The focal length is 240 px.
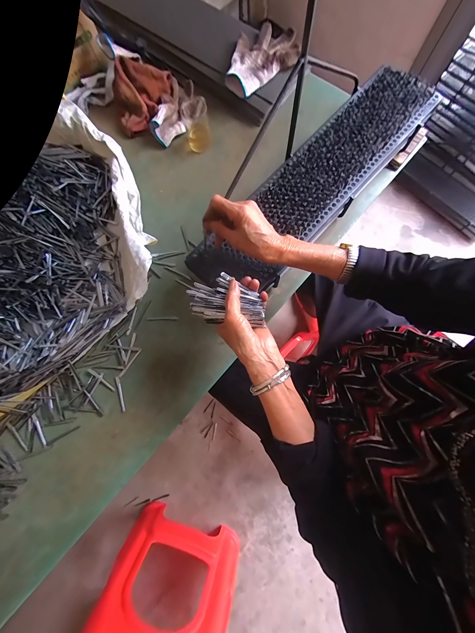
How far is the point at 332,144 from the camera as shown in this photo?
1.515 ft

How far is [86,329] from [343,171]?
0.587m

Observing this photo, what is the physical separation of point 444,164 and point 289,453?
1620 millimetres

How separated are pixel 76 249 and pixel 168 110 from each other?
1.274ft

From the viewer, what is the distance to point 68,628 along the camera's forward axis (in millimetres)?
864

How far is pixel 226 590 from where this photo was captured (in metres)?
0.754

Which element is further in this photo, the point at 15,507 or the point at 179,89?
the point at 179,89

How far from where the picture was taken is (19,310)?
0.481m

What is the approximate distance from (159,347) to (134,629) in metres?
0.664

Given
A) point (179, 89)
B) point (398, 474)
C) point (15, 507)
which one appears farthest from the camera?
point (179, 89)

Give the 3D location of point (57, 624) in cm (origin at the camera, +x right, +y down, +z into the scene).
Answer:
(-65.0, 111.1, 86.4)

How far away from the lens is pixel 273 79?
56.4 cm

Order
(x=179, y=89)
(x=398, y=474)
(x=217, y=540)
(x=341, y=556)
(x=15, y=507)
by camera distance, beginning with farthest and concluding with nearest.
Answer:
1. (x=217, y=540)
2. (x=179, y=89)
3. (x=15, y=507)
4. (x=341, y=556)
5. (x=398, y=474)

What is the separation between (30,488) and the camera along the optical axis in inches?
17.01

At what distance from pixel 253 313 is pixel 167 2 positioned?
84.7cm

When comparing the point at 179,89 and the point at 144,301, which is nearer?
the point at 144,301

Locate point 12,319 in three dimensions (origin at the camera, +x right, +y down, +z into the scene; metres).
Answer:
(-0.452, 0.007, 0.481)

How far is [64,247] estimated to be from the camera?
1.709 ft

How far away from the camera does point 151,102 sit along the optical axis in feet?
1.929

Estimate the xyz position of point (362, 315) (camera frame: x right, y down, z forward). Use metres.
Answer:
(0.268, -0.002, 0.513)

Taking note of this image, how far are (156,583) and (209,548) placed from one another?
0.829ft

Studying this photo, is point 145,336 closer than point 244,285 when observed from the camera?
No

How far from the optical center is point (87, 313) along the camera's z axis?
493mm
